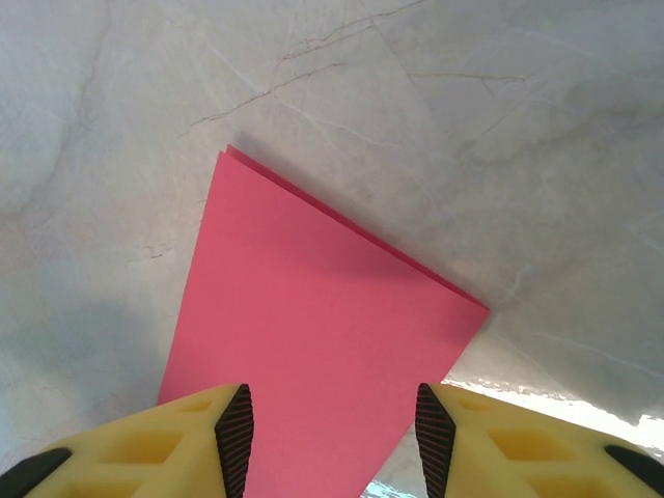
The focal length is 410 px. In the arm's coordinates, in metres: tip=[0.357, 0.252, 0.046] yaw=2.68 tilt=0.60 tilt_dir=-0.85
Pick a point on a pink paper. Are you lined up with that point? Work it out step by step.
Pink paper: pixel (305, 310)
Spot straight below the gripper: (394, 345)
Offset right in the picture ≈ -0.031 m
Offset up in the picture ≈ 0.005 m
Picture right, in the arm's axes = (cos(yaw), sin(yaw)) = (cos(2.68), sin(2.68)) = (-0.895, 0.445)
Picture up, in the arm's axes = (-sin(yaw), cos(yaw)) = (-0.445, -0.895)
Move = offset right × picture right + offset up × picture up = -0.031 × (-0.895, 0.445) + 0.005 × (-0.445, -0.895) = (0.026, -0.018) m
Goal = tip + move = (0.357, 0.252) + (0.026, -0.018) = (0.383, 0.234) m
Length of the move = √(0.026² + (-0.018)²) = 0.032 m
Lined up (within 0.02 m)? 0.032 ≥ 0.02, so no
